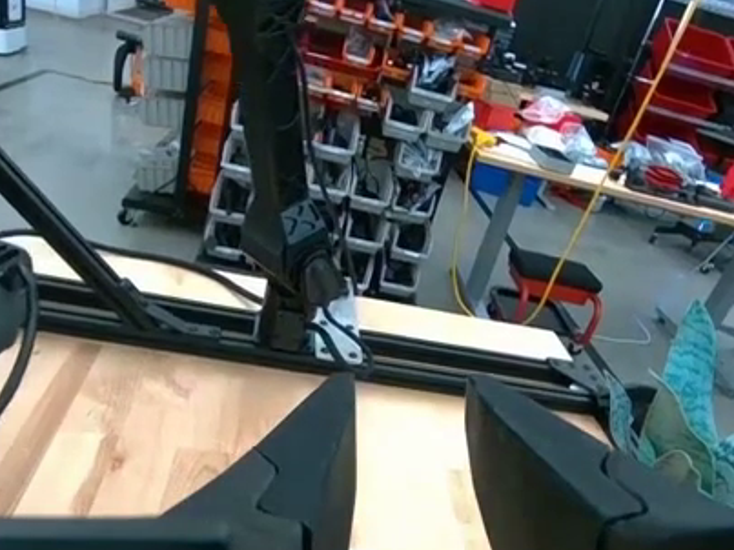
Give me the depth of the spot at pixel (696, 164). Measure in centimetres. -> 245.8
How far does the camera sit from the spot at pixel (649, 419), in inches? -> 13.8
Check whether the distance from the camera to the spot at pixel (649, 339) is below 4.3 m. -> yes
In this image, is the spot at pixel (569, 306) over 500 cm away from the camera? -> no
